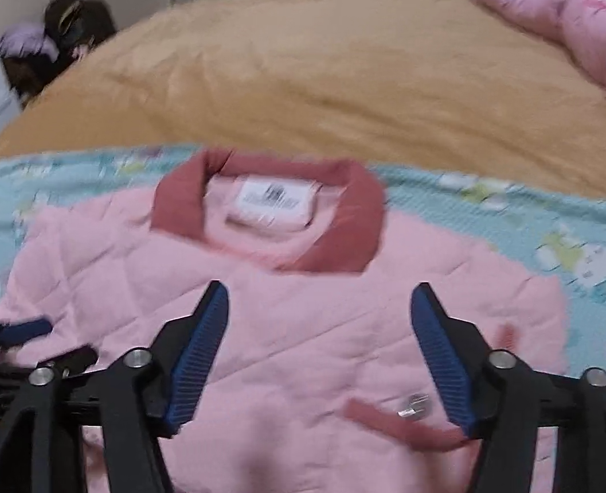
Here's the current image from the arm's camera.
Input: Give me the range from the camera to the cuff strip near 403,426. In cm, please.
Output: About 17 centimeters.
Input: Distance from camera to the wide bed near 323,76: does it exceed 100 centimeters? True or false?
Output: false
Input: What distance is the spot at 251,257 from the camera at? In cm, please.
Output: The camera is 31 centimeters from the spot at 251,257.
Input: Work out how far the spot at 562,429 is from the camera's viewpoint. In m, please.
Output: Estimated at 0.06 meters.
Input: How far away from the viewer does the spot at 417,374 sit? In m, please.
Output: I'd estimate 0.19 meters.
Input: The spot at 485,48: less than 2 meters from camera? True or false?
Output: true
